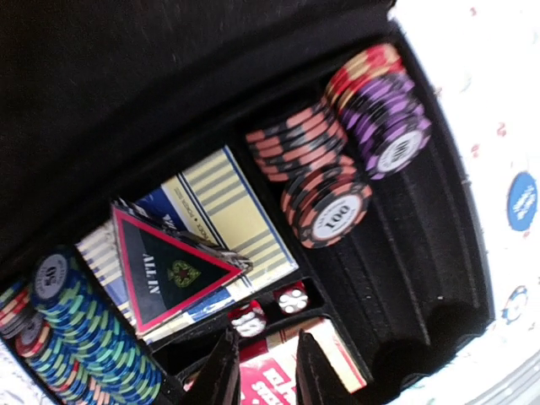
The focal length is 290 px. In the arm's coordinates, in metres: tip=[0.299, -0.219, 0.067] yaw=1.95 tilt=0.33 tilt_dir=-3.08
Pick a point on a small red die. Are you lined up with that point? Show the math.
Small red die: at (291, 297)
Spot straight below the gripper: (259, 293)
Offset right in the image ≈ 0.016 m
Offset up in the image ≈ -0.003 m
Image right, in the arm's axes = (cos(yaw), sin(yaw)) = (cos(1.95), sin(1.95)) = (-0.370, 0.929)
Image up, in the arm's axes = (-sin(yaw), cos(yaw)) = (-0.929, -0.370)
Move = offset right × image right + offset up × image up = 0.016 × (-0.370, 0.929) + (-0.003) × (-0.929, -0.370) = (-0.003, 0.016) m
Target = tip + move = (0.299, -0.219) + (-0.003, 0.016) = (0.296, -0.203) m
Length of the move = √((-0.003)² + 0.016²) = 0.016 m
Lined up (within 0.02 m)? 0.016 < 0.02, so yes
